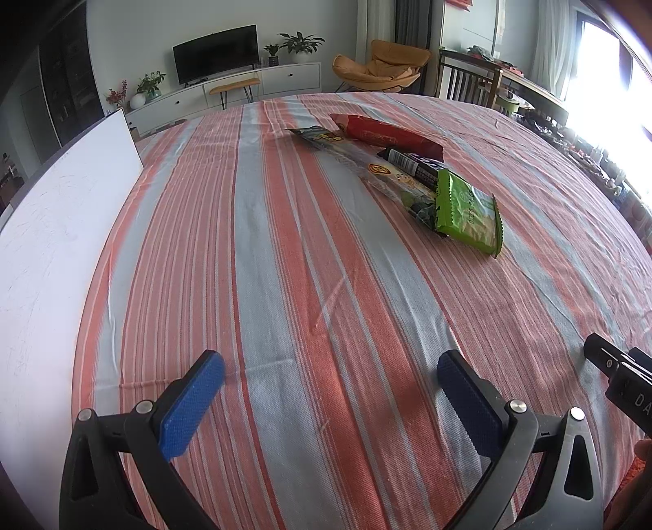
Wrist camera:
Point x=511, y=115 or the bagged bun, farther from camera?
bagged bun not visible

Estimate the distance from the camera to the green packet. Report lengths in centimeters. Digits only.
15.0

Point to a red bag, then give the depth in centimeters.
x=383, y=133, 21.8 cm

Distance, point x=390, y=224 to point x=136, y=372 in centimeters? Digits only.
18.9

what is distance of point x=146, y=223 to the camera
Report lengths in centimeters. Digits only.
17.9

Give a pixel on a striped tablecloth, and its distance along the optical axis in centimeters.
x=285, y=253, 15.3 cm

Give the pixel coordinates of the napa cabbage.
not in view

